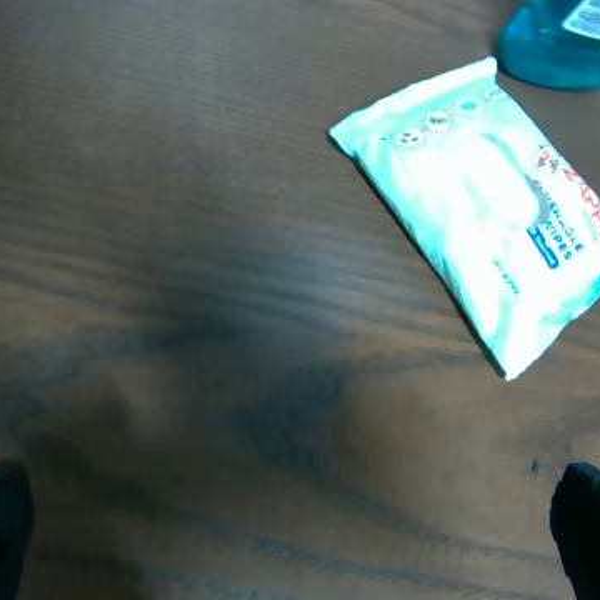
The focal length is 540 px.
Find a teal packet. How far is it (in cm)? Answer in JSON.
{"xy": [527, 247], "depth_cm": 20.3}
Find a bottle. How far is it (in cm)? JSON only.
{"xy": [575, 42], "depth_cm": 26.7}
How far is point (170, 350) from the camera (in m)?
0.191
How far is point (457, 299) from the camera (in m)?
0.214
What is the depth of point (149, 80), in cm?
23.4
